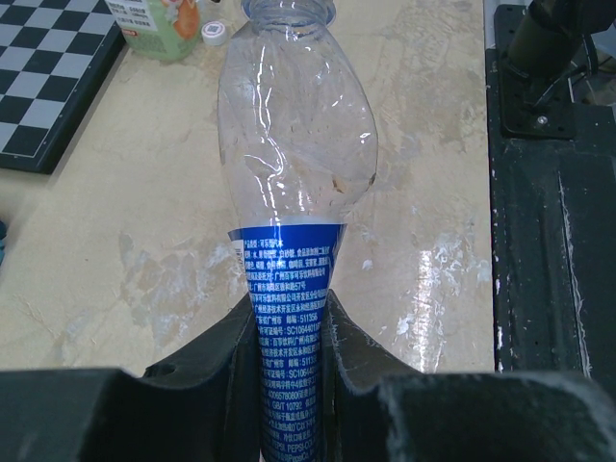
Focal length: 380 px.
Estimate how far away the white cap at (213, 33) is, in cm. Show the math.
True size: about 3.1 cm
Opposite edges: (201, 33), (226, 33)
Apparent size = 226 - 201 = 25 px
Distance from the camera = focal length * true size / apparent size = 380 * 3.1 / 25 = 47.1 cm
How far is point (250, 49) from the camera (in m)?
0.110
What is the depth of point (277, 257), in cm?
10.0
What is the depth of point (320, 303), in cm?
10.5
